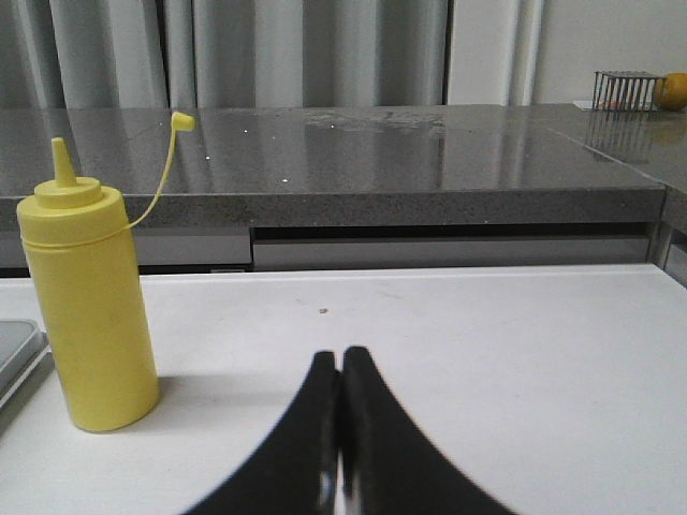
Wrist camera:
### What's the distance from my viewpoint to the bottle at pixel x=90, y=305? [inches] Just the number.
13.0

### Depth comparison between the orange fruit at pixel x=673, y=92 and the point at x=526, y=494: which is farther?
orange fruit at pixel x=673, y=92

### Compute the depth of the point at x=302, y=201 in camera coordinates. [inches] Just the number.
22.4

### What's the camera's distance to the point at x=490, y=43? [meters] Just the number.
1.094

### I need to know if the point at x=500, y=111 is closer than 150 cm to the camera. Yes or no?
yes

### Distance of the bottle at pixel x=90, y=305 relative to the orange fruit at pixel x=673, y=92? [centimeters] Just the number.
107.7

